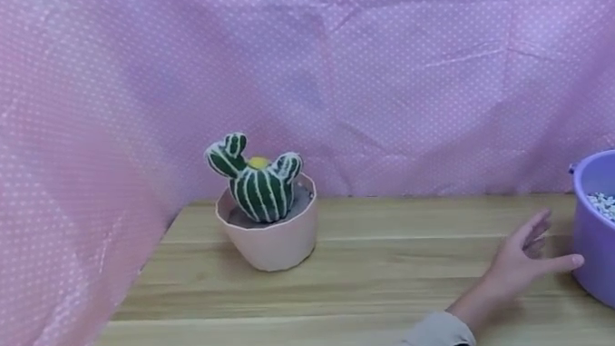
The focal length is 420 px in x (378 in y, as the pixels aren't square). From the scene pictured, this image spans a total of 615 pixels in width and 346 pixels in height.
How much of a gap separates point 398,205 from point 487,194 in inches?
6.56

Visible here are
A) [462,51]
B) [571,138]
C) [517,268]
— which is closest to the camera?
[517,268]

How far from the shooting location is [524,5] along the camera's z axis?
487 mm

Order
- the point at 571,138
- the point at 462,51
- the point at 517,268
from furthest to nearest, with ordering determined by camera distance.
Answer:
the point at 571,138 > the point at 462,51 > the point at 517,268

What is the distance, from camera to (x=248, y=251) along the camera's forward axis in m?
0.654

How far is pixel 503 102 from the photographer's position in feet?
1.868

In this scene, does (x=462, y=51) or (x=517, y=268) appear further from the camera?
(x=462, y=51)

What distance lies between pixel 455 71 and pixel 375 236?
320 mm

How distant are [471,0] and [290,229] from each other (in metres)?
0.426

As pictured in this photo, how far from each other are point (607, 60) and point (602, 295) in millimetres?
368

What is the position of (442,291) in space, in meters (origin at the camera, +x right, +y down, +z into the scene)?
(0.188, 0.187, 0.590)

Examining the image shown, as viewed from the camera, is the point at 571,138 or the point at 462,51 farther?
the point at 571,138

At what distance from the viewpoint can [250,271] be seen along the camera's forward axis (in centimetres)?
68.5

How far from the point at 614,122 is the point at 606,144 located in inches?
1.80

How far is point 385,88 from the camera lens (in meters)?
0.618

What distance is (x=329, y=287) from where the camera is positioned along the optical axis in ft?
2.073

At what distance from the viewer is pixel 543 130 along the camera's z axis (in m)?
0.597

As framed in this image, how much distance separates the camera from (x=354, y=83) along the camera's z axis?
2.034 ft

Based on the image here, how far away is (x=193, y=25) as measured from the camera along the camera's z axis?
23.10 inches

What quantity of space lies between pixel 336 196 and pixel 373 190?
7.0 cm

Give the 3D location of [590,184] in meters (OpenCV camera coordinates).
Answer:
(0.402, 0.024, 0.535)

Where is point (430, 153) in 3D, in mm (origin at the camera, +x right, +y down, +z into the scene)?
(200, -33, 673)
